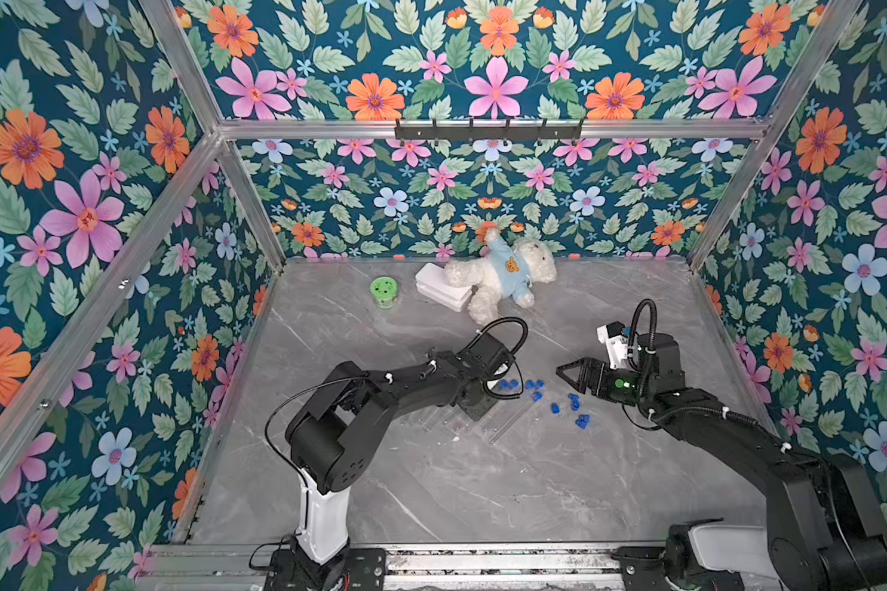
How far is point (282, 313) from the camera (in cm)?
111.4
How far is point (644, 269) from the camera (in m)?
1.215
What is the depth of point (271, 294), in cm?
121.8
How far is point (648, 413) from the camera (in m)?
0.671
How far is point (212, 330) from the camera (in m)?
0.973
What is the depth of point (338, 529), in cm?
62.6
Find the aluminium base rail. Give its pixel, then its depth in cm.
(164, 569), 77.1 cm
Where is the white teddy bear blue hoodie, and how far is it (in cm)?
(506, 269), 109.3 cm
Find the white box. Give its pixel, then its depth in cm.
(431, 280), 112.2 cm
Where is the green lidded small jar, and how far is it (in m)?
(384, 290), 1.096 m
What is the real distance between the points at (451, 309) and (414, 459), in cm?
38.6
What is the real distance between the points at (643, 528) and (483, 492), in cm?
29.8
